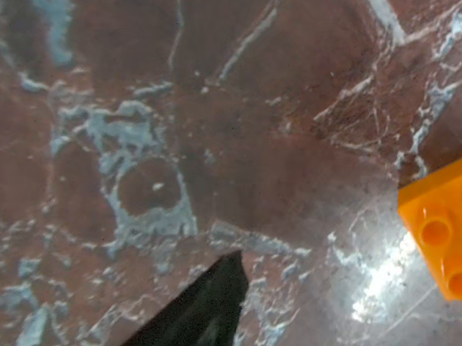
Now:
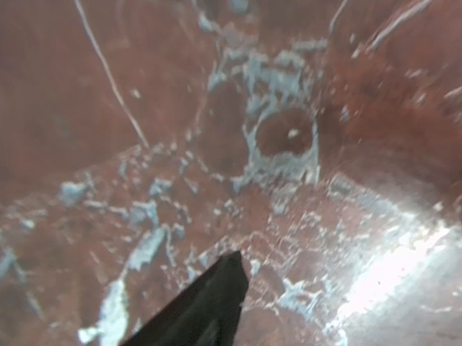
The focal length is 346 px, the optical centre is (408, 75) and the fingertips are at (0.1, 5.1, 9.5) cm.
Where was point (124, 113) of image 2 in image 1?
out of view
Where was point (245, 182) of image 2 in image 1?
[119, 246]
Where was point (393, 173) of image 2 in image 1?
[275, 211]
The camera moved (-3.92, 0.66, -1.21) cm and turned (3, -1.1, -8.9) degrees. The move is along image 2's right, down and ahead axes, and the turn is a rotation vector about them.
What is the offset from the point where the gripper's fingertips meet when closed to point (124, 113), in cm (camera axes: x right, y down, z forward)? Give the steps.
Same point in image 1: out of view, so can't triangulate
Depth ≈ 11.8 cm
Right of the camera = (x − centre x) × depth / focal length = (124 − 408) × 11.8 / 346 = -9.7 cm
Down from the camera = (y − centre y) × depth / focal length = (113 − 75) × 11.8 / 346 = 1.3 cm
Offset = (right, down, depth) − fingertips = (-9.7, 1.3, 11.8) − (0.1, 5.1, 9.5) = (-9.8, -3.8, 2.3) cm
If I closed now, would that point be between the fingertips? no
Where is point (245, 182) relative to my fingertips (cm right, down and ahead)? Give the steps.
Same point in image 1: (119, 246)
Lens distortion: small
With the camera's turn undone = (119, 246) rotated by (-3, 1.1, 8.9) degrees = (99, 219)
Shift in x = 99 − 245 = -146 px
Pixels from centre = 99 − 408 = -309 px
Depth = (focal length × move right − pixels from centre × move ahead) / shift = (346 × (-3.92) − (-309) × (-1.21)) / (-146) = (-1356.32 − 373.89) / (-146) = -1730.21 / (-146) = 11.9 cm
Right of the camera ≈ -5.6 cm
Down from the camera ≈ 3.4 cm
Offset = (right, down, depth) − fingertips = (-5.6, 3.4, 11.9) − (0.1, 5.1, 9.5) = (-5.7, -1.7, 2.4) cm
If I closed now, would that point be between the fingertips? no
